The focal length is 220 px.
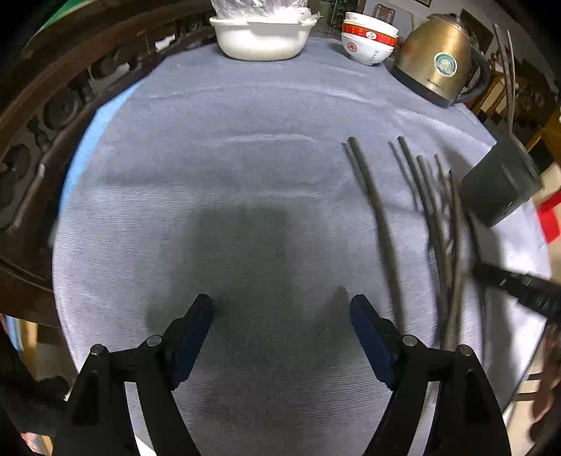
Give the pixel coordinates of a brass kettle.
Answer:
(434, 60)

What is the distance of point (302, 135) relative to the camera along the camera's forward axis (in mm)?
173

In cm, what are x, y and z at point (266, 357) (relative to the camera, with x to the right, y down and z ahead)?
(-0.7, 6.3, 10.5)

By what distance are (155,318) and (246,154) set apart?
133 mm

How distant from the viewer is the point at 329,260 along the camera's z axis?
129mm

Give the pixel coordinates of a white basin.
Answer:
(261,39)

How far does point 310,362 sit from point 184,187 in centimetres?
14.2

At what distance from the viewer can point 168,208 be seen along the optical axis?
0.439 ft

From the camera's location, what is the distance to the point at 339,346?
0.360ft

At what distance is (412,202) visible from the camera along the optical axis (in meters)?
0.155

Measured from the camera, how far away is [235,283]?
0.119 meters

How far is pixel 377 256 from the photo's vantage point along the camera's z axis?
133mm

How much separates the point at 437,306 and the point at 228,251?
0.152 metres

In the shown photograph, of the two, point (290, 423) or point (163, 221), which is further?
point (163, 221)

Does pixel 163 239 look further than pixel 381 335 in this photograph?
Yes

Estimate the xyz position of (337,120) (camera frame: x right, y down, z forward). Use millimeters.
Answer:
(59, -121, 189)

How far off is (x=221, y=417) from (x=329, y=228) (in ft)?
0.444

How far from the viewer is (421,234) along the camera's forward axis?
14.3 cm

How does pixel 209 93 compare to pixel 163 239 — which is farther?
pixel 209 93
